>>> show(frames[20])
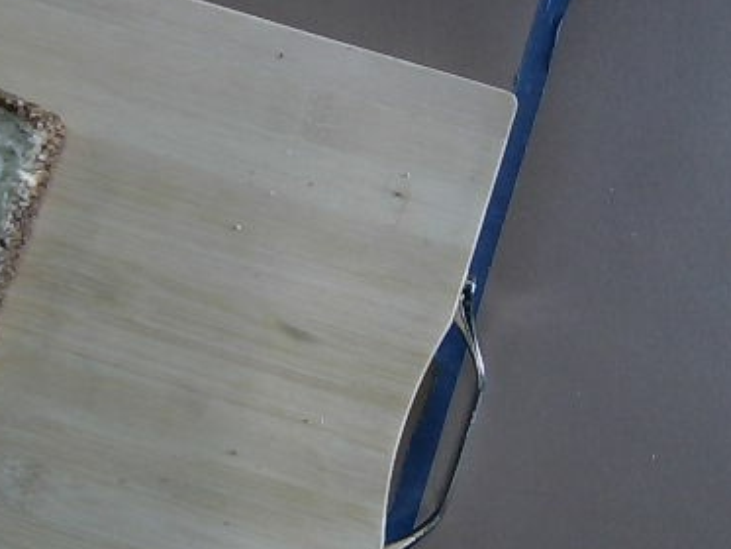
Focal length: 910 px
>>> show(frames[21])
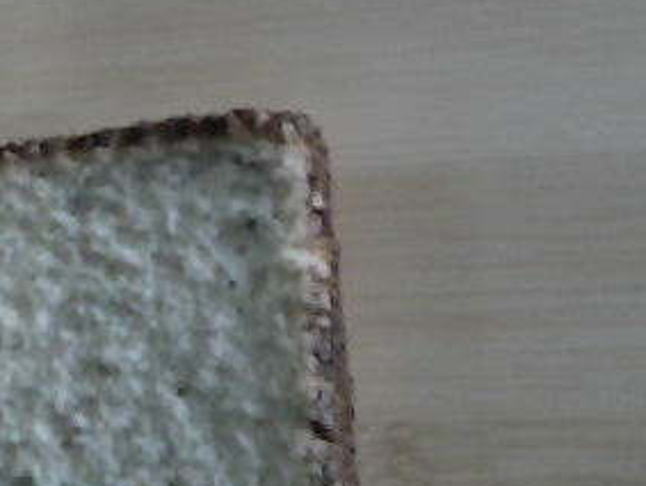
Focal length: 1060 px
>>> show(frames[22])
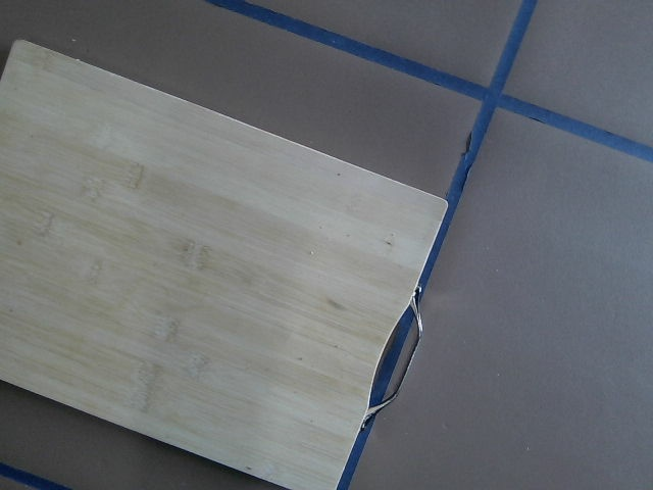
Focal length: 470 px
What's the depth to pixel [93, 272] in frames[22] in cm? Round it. 35 cm
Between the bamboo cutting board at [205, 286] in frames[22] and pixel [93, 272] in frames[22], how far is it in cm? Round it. 8 cm
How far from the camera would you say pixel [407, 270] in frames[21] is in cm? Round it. 16 cm
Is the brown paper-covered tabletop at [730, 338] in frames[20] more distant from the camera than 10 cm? yes
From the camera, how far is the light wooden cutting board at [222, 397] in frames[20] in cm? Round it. 32 cm
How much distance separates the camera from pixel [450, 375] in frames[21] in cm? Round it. 16 cm
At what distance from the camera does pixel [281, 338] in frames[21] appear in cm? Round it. 14 cm
